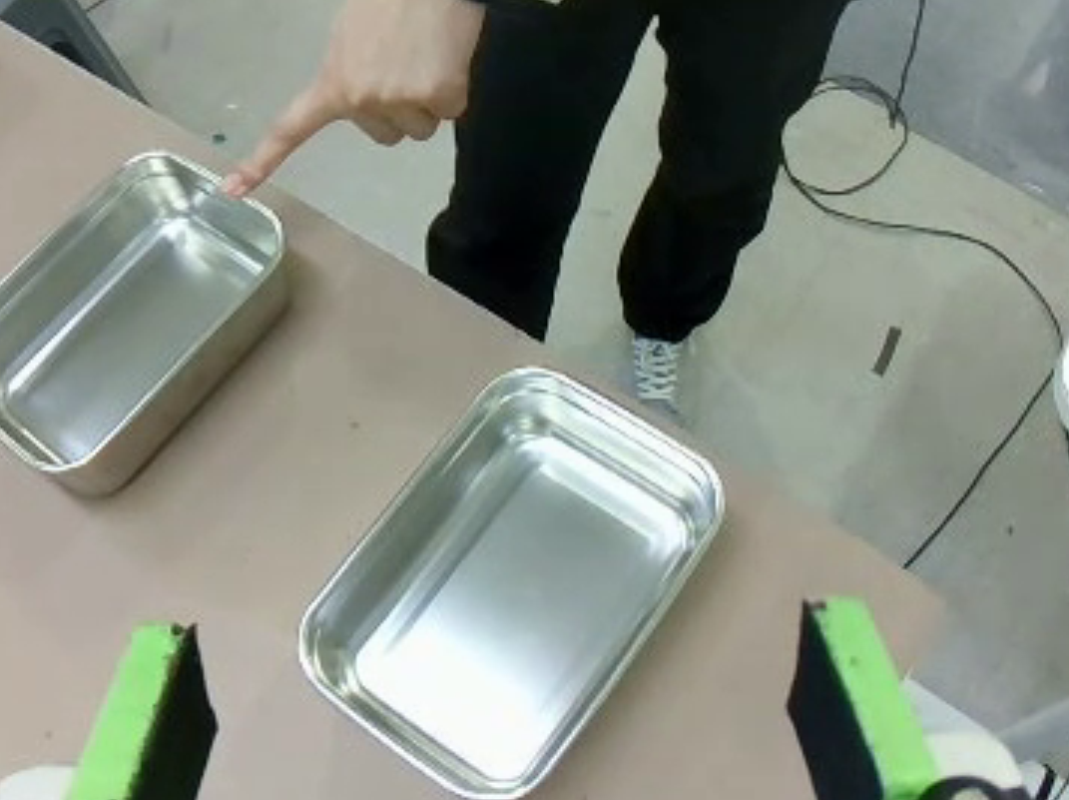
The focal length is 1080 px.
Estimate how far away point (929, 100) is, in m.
1.79
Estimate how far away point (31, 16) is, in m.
1.54
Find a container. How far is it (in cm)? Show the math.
Position in the image: (480, 621)
Endpoints: (402, 494), (627, 663)
Size in the image = √((627 − 402)² + (663 − 494)²) = 281 px
True size ≈ 13.4 cm
Depth = focal length × true size ÷ size in the image = 1080 × 13.4 ÷ 281 = 51.5 cm
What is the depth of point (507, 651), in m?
0.50
